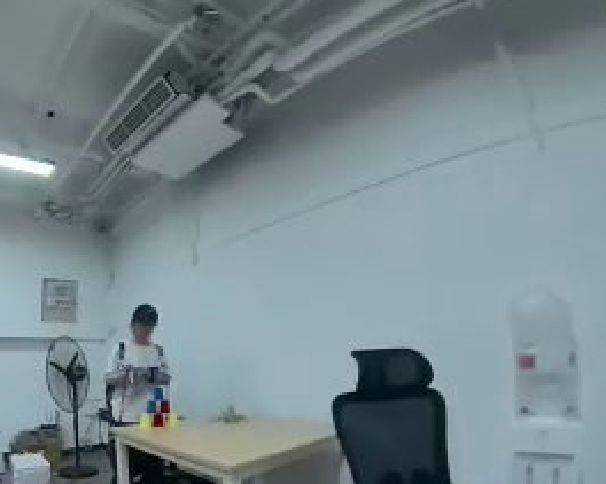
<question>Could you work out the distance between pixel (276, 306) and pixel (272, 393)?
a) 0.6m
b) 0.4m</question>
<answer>a</answer>
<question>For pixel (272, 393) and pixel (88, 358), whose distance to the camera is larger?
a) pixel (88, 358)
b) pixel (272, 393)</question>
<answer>a</answer>
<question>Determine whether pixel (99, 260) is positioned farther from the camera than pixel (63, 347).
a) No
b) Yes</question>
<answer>b</answer>
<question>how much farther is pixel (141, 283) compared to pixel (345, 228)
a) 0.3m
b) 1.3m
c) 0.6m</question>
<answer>b</answer>
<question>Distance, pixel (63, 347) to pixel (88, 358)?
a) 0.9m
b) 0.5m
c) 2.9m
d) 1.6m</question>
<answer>a</answer>
